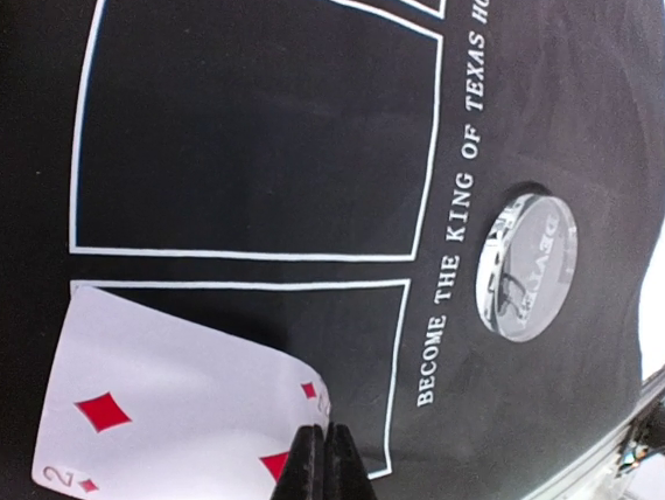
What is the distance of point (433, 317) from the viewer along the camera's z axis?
0.131 meters

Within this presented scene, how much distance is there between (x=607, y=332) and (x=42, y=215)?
287 mm

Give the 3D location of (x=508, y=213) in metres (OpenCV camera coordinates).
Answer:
(0.065, -0.013, 0.137)

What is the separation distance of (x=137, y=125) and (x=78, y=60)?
0.021 meters

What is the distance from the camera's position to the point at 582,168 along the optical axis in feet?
0.526

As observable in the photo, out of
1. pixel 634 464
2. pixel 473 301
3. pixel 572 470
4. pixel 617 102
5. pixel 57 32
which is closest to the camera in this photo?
pixel 57 32

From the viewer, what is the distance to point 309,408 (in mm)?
98

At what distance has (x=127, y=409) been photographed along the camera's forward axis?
0.274 ft

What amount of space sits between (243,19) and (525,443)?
21.5 cm

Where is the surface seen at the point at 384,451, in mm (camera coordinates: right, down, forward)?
(19, 71, 128)

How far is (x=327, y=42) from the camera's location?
0.304 ft

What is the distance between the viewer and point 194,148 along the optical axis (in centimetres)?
8.4

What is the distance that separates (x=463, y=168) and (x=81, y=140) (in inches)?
4.32

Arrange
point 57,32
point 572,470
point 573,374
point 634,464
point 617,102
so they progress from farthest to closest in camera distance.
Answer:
1. point 634,464
2. point 572,470
3. point 573,374
4. point 617,102
5. point 57,32

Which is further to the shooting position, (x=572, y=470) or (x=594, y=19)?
(x=572, y=470)

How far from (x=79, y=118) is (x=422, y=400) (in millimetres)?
137

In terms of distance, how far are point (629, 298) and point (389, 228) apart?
23.1cm

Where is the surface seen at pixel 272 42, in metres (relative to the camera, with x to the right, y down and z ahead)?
(-0.014, -0.050, 0.086)

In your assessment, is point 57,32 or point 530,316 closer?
point 57,32

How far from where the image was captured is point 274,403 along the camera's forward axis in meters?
0.097

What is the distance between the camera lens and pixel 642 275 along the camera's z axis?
0.235m

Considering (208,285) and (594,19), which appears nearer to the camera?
(208,285)

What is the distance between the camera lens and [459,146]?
12.0 cm
